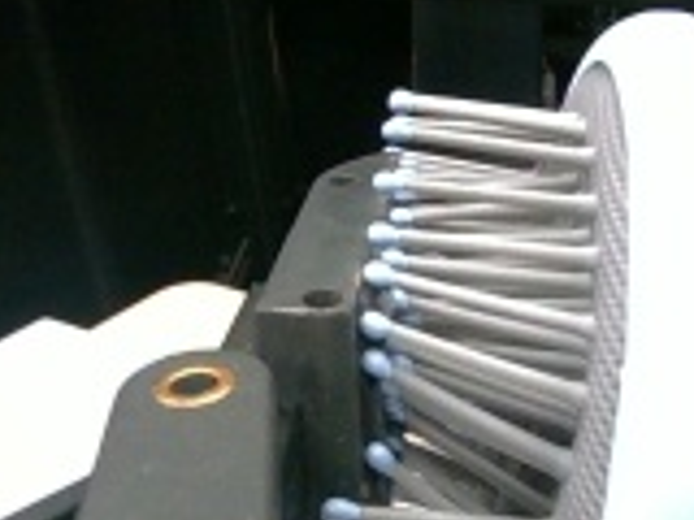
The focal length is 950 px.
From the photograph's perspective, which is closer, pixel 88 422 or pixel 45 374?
pixel 88 422

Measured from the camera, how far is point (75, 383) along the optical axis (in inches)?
19.55

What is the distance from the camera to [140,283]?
5.169 ft

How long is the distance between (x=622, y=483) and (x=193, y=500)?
3.3 centimetres

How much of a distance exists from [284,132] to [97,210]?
303mm

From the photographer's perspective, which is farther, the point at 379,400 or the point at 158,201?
the point at 158,201

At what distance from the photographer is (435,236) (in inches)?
3.76

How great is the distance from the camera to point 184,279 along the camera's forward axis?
64.47 inches

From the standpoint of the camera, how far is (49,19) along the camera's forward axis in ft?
4.399

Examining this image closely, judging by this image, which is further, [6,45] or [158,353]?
[6,45]

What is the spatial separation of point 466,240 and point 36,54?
4.409 feet

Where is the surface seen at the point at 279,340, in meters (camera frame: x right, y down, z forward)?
(-0.005, 0.007, 0.083)

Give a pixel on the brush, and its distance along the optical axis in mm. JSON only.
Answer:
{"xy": [605, 392], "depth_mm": 76}

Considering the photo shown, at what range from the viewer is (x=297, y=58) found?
145.4 cm

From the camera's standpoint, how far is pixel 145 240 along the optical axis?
5.102ft

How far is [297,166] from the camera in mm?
1561

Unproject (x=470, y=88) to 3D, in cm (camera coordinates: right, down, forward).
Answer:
(19.3, -26.4, 143.2)
